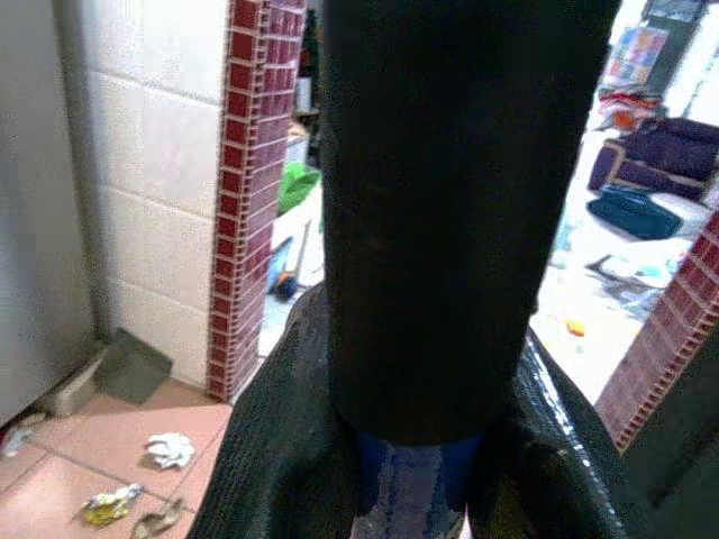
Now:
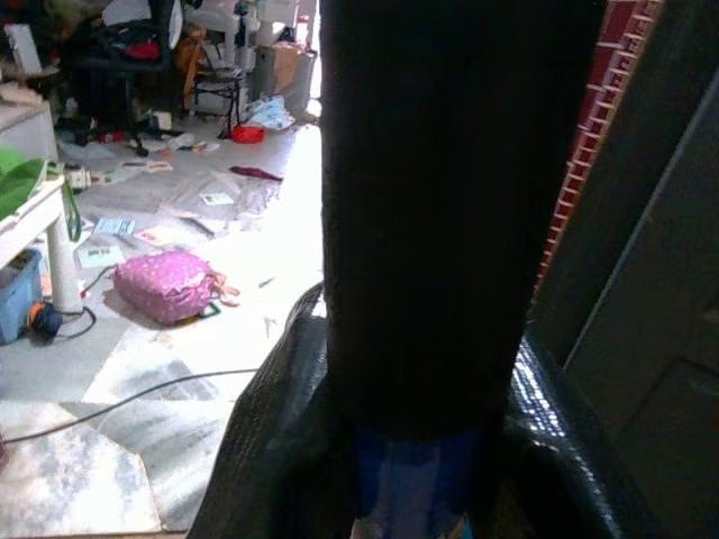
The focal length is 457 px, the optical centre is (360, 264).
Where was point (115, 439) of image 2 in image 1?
hidden
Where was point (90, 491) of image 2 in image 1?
hidden
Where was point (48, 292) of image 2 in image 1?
[290, 268]
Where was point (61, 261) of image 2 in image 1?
[308, 246]
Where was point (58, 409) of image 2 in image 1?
hidden
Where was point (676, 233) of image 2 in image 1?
out of view
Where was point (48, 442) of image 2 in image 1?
hidden
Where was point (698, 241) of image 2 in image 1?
out of view
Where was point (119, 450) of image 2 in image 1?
hidden
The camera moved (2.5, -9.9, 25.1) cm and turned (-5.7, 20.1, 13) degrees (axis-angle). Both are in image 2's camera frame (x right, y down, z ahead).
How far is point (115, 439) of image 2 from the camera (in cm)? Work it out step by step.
Match in image 1: hidden, so can't triangulate
Estimated depth: about 94.2 cm
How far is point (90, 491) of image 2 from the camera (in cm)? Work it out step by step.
Match in image 1: hidden, so can't triangulate
Estimated depth: about 84.8 cm
